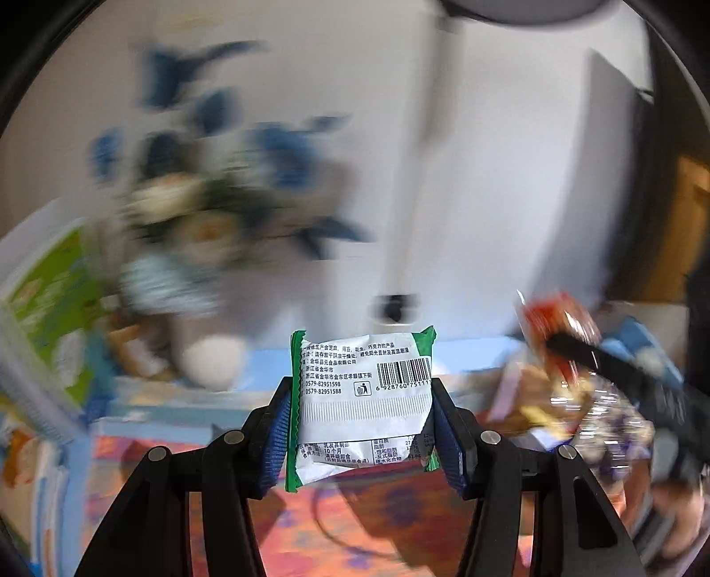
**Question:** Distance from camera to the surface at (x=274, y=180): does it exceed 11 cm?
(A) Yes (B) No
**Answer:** A

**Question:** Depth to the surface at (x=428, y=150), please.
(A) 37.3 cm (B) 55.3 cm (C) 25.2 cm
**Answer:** C

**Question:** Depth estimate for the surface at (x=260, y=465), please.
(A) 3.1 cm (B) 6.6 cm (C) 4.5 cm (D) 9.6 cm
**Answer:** B

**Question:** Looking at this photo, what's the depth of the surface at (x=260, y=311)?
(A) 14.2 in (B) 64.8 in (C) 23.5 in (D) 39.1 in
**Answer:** A

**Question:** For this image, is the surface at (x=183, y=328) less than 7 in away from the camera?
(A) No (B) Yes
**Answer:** A

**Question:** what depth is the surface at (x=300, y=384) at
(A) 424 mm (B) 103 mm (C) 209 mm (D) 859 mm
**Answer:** B

